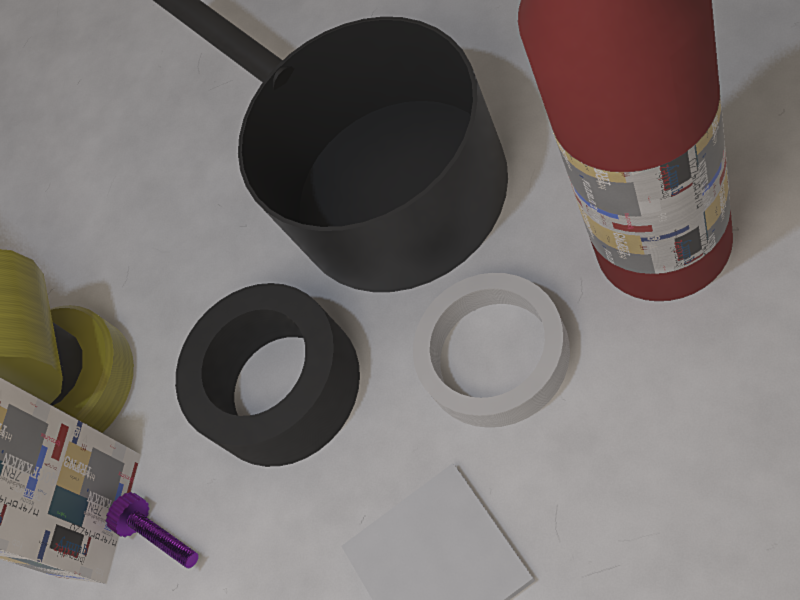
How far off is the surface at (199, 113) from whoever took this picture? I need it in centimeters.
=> 85.1
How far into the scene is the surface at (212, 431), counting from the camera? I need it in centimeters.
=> 65.3
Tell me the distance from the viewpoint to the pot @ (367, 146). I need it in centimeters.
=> 77.0
